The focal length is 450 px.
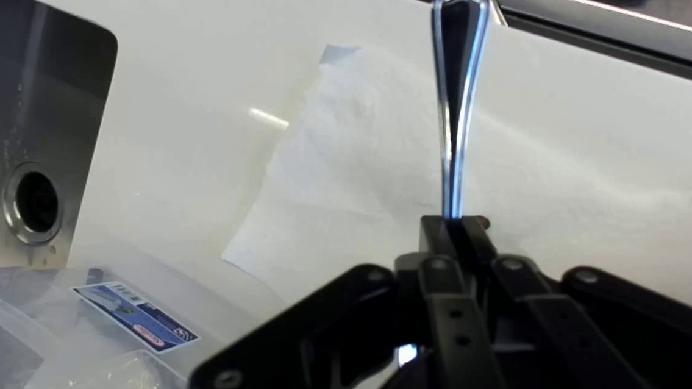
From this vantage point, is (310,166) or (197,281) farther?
(197,281)

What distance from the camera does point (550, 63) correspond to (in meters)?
0.251

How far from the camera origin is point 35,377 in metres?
0.359

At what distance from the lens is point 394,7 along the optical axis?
28.1cm

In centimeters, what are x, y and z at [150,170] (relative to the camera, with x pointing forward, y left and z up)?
(36.0, 15.3, 1.9)

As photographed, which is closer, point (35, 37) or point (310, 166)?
point (310, 166)

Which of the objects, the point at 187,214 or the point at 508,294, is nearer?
the point at 508,294

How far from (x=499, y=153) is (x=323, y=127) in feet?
0.378

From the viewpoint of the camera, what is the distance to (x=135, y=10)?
355 mm

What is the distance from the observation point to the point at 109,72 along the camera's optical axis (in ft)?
1.339

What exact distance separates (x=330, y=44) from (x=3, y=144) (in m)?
0.626

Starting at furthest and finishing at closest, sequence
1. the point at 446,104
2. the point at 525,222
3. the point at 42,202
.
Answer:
the point at 42,202, the point at 525,222, the point at 446,104

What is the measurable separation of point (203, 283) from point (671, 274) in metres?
0.309

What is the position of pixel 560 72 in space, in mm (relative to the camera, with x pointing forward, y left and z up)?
(249, -121, 69)

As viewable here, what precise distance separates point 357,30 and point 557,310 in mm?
238

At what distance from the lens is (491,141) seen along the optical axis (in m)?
0.265

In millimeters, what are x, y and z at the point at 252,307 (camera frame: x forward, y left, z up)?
(333, 69, -84)

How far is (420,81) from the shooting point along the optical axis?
0.278 meters

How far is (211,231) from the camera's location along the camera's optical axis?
34.2 cm

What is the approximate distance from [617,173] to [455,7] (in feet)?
0.536

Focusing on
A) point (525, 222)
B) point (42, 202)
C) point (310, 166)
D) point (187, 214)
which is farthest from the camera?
point (42, 202)

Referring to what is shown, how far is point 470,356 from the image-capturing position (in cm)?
8.2

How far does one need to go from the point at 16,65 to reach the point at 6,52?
0.028 metres
